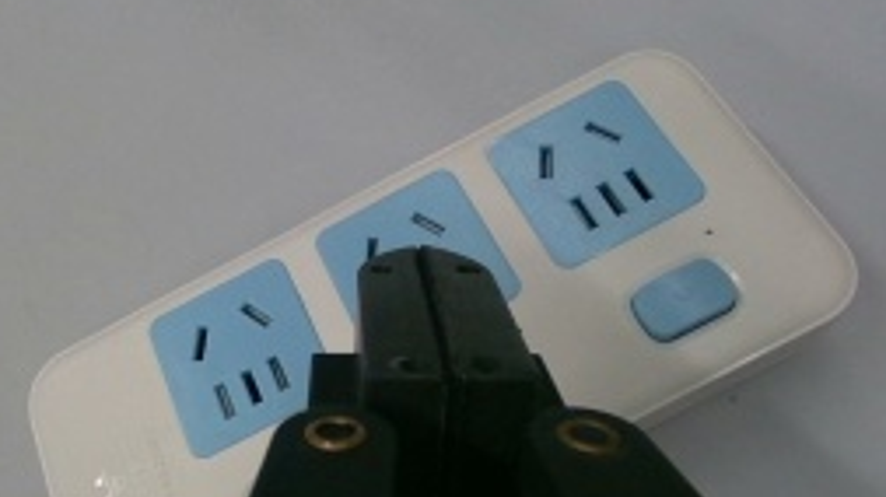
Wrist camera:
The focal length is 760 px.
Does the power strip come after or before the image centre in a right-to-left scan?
before

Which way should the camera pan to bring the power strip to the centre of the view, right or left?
right

